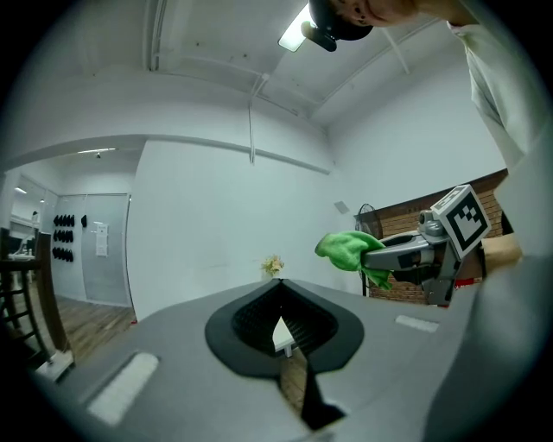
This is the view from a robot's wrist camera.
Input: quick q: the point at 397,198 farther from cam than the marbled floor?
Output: marbled floor not visible
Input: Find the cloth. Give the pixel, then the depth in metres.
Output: 350,249, 0.16 meters
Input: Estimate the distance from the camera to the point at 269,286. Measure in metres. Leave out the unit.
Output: 0.10
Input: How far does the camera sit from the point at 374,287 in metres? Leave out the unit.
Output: 1.52
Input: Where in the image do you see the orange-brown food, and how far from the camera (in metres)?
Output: not visible
